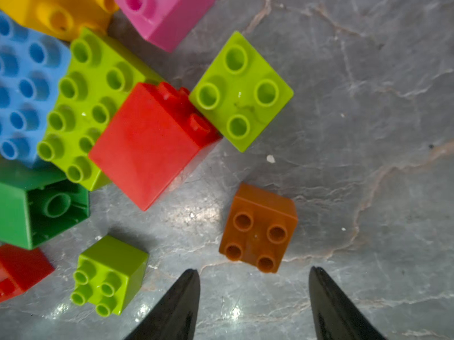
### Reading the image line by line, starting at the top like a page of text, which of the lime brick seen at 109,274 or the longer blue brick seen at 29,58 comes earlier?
the longer blue brick

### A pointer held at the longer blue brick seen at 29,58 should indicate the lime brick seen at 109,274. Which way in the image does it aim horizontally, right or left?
right

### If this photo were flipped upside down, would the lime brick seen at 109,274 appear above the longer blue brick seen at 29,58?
yes

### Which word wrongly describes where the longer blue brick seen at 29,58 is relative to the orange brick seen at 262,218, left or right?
right

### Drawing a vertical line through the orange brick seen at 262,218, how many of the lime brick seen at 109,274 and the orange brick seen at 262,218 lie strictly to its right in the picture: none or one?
none

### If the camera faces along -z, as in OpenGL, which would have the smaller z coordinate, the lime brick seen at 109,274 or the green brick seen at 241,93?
the lime brick

